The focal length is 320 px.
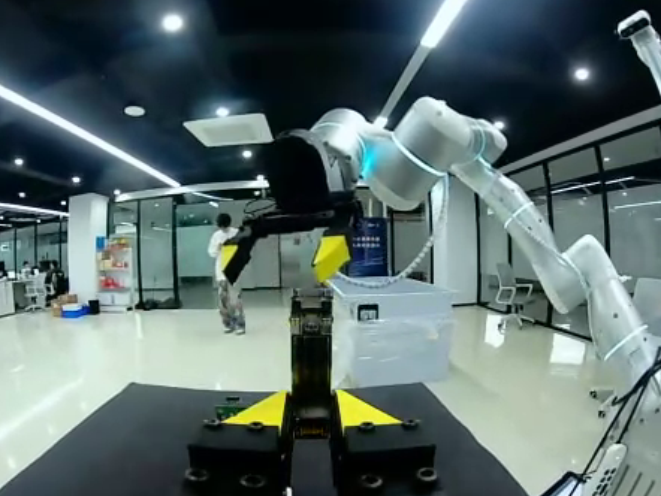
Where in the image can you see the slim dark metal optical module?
(310, 345)

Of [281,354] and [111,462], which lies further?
[281,354]

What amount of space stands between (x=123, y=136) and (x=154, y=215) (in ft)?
7.818

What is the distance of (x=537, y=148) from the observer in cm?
392.0

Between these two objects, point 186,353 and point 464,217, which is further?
point 464,217

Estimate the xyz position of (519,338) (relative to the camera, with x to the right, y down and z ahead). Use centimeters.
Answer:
(255.7, 115.4, 355.2)

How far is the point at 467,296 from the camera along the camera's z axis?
209.77 inches

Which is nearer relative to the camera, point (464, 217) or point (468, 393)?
point (468, 393)

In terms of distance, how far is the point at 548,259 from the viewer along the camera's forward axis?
556 mm

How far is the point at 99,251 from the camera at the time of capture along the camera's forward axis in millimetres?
4950

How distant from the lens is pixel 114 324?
4.065 metres

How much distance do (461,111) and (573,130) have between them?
1747 mm

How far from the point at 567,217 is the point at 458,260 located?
2243 mm

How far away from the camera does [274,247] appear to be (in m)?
5.769

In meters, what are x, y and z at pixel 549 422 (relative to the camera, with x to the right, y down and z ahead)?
(1.498, 1.122, 1.490)

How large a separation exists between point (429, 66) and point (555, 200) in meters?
2.781

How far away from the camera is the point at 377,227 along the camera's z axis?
209.23 inches

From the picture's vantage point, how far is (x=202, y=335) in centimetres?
380.6
